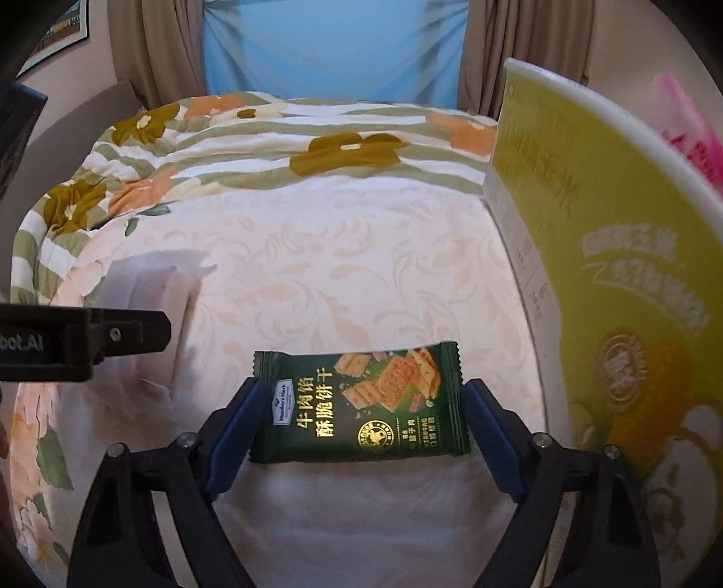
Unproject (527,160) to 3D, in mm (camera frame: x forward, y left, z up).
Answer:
(116, -90, 82)

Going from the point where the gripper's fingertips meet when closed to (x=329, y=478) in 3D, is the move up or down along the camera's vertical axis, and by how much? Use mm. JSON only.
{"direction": "down", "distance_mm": 36}

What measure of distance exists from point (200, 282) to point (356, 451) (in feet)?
0.461

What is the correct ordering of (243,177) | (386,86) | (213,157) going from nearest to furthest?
(243,177)
(213,157)
(386,86)

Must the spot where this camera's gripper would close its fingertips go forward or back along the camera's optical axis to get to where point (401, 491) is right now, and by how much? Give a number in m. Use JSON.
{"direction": "back", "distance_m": 0.029}

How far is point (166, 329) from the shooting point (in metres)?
0.105

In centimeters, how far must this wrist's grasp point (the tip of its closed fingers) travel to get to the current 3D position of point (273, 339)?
5.4

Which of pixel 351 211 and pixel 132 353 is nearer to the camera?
pixel 132 353

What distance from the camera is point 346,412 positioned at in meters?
0.114

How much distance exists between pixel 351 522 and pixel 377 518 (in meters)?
0.011

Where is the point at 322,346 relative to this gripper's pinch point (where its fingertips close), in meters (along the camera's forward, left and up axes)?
(0.010, 0.022, 0.018)

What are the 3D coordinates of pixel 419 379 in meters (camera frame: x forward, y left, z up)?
(0.122, -0.026, -0.032)

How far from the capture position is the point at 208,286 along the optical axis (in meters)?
0.158

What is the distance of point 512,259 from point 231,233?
0.199 meters

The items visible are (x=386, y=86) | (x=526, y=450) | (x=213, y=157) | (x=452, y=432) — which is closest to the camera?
(x=526, y=450)

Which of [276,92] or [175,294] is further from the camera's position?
[276,92]

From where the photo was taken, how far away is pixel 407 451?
106mm

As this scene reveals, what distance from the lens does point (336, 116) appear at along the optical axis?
0.704 meters

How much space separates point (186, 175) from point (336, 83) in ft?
2.893

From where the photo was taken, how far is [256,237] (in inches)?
7.22

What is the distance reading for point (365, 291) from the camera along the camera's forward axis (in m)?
0.159

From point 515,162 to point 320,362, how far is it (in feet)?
0.526

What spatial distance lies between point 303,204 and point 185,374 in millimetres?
152

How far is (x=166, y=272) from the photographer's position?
0.404ft

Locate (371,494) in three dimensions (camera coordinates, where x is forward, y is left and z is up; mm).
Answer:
(99, -3, -78)

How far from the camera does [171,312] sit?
12.3 centimetres

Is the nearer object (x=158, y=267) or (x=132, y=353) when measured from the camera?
(x=132, y=353)
